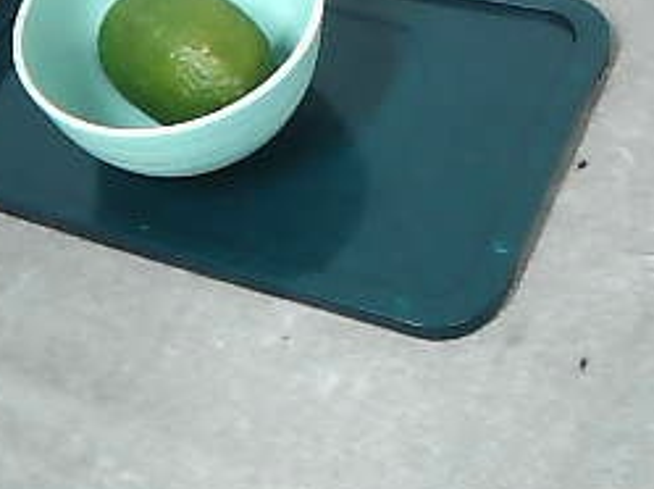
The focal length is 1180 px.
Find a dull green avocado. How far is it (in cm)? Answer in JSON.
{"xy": [182, 48], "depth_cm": 43.9}
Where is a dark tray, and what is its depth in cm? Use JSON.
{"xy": [476, 187], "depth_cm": 44.3}
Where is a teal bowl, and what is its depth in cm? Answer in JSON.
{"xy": [51, 67], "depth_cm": 45.8}
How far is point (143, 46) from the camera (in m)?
0.447
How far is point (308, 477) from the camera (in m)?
0.398
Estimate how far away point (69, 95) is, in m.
0.458
